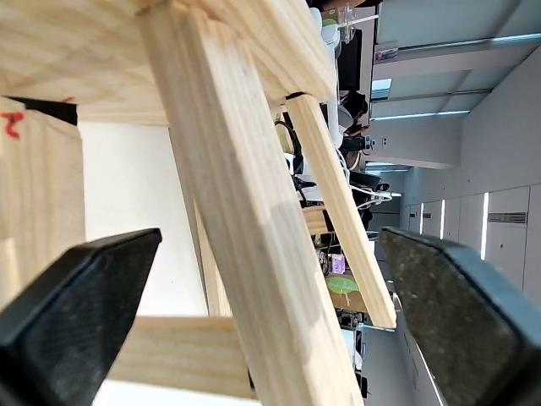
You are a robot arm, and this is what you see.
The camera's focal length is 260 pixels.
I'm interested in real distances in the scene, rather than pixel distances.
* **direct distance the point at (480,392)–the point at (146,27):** 118 mm
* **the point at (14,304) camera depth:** 51 mm
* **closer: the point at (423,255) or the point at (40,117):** the point at (423,255)
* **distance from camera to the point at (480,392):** 54 mm
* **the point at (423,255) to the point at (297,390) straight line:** 49 mm
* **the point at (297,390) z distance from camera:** 65 mm
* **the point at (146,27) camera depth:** 67 mm
